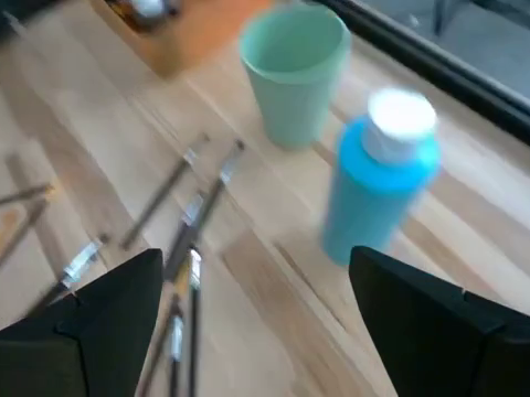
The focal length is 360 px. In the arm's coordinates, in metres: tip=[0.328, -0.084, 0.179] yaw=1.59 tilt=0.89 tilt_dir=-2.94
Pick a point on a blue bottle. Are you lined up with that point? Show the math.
Blue bottle: pixel (383, 189)
Where the gripper would land if it went straight down: (295, 342)
Offset right in the picture ≈ 0.054 m
Offset up in the picture ≈ 0.052 m
Picture right, in the arm's axes = (cos(yaw), sin(yaw)) = (cos(1.59), sin(1.59)) = (-0.019, 1.000)
Picture up, in the arm's axes = (-sin(yaw), cos(yaw)) = (-1.000, -0.019)
Move = offset right × picture right + offset up × picture up = 0.054 × (-0.019, 1.000) + 0.052 × (-1.000, -0.019) = (-0.053, 0.053) m
Target = tip + move = (0.328, -0.084) + (-0.053, 0.053) = (0.275, -0.031) m
Length of the move = √((-0.053)² + 0.053²) = 0.075 m
Lined up (within 0.02 m)? 0.075 ≥ 0.02, so no
